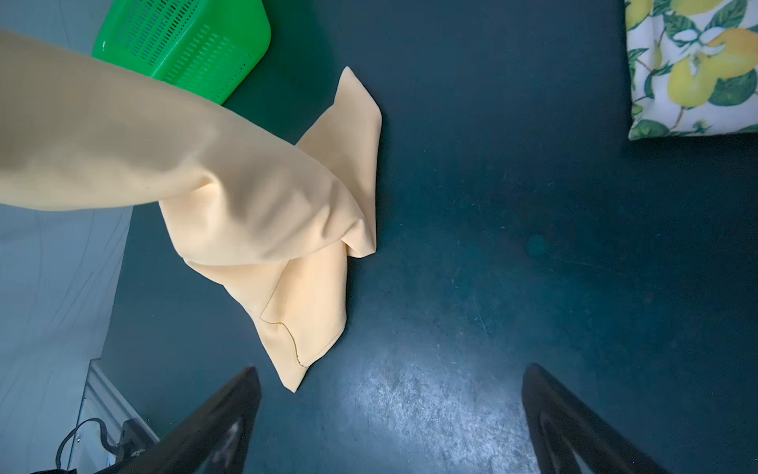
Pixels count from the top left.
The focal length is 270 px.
<question>In the camera image, the lemon-print skirt at (693, 69) is absent from which side of the mustard skirt at (267, 205): right or left?</question>
<answer>left</answer>
<question>If a curtain were drawn across the photo starting from the left edge, would the lemon-print skirt at (693, 69) be hidden before the centre is?</question>
<answer>no</answer>
<question>Taking the top-left corner as the origin, which would have the maximum y pixel coordinate, the mustard skirt at (267, 205) or the lemon-print skirt at (693, 69)?</question>
<answer>the mustard skirt</answer>
